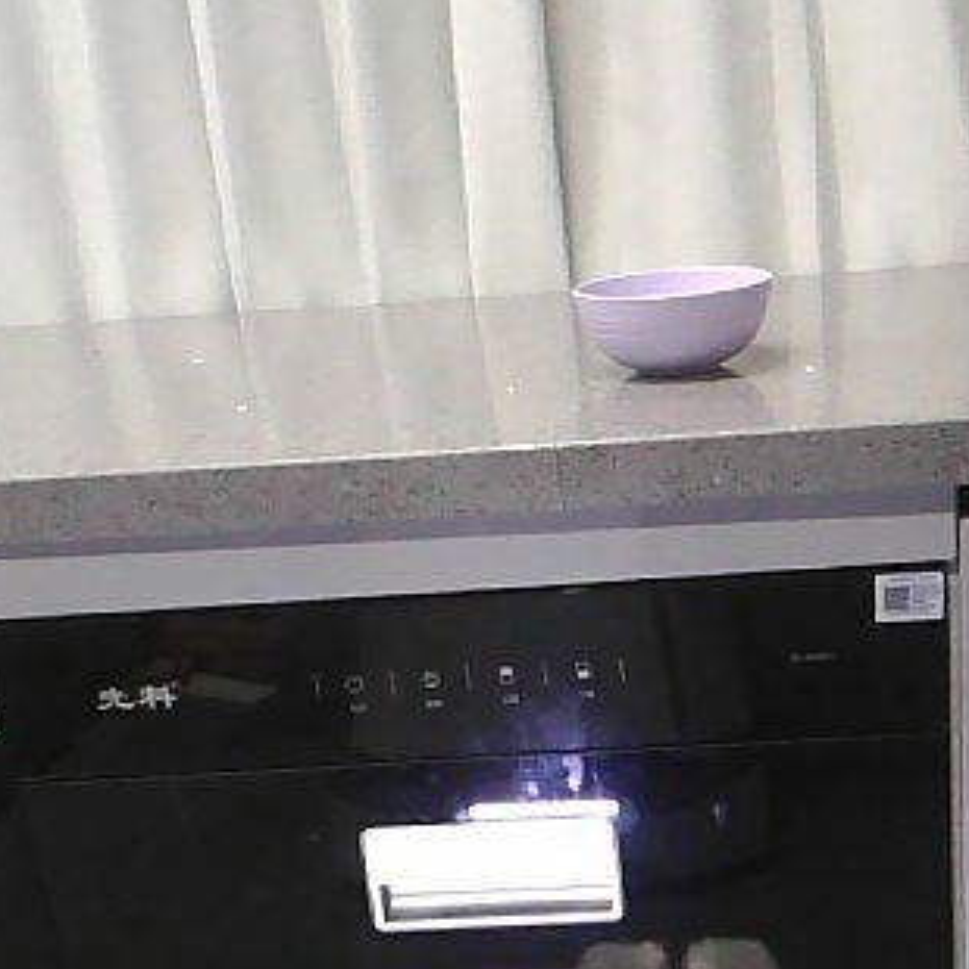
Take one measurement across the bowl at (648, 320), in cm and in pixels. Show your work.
Real size: about 11.7 cm
Endpoints: (579, 320), (761, 320)
Size in the image = 761 - 579 = 182 px
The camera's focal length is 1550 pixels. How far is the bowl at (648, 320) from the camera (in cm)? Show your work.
Depth = focal length * real size / size in the image = 1550 * 11.7 / 182 = 99.6 cm
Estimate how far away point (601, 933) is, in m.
1.006
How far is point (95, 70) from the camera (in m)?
1.400
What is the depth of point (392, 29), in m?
1.386
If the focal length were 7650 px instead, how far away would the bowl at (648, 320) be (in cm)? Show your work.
Depth = focal length * real size / size in the image = 7650 * 11.7 / 182 = 491.8 cm
